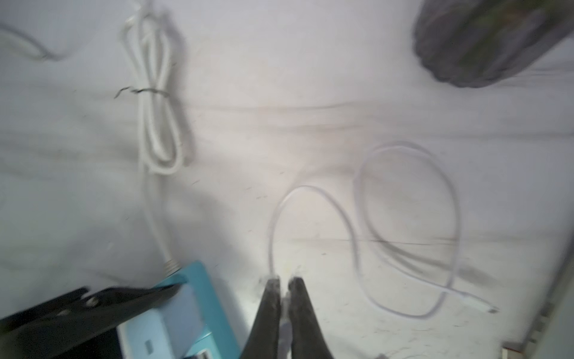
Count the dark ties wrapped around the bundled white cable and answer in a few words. One dark tie
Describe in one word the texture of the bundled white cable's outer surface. Smooth
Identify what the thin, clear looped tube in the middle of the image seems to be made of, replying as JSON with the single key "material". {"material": "plastic"}
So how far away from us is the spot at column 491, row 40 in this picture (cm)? 15.3 cm.
